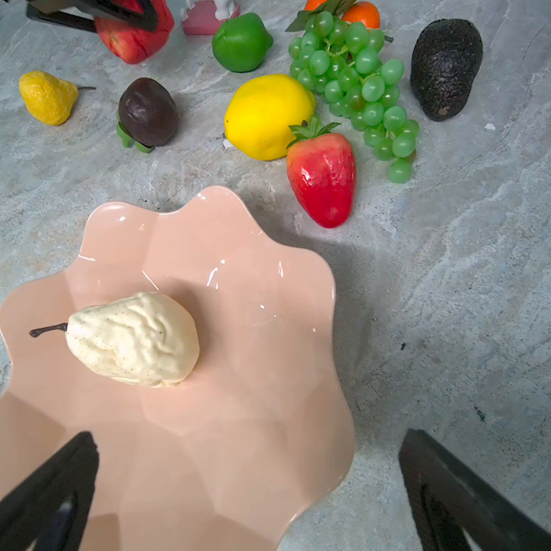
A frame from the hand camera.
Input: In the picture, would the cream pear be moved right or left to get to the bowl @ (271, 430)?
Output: Right.
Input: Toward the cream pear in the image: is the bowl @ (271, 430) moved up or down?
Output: Up.
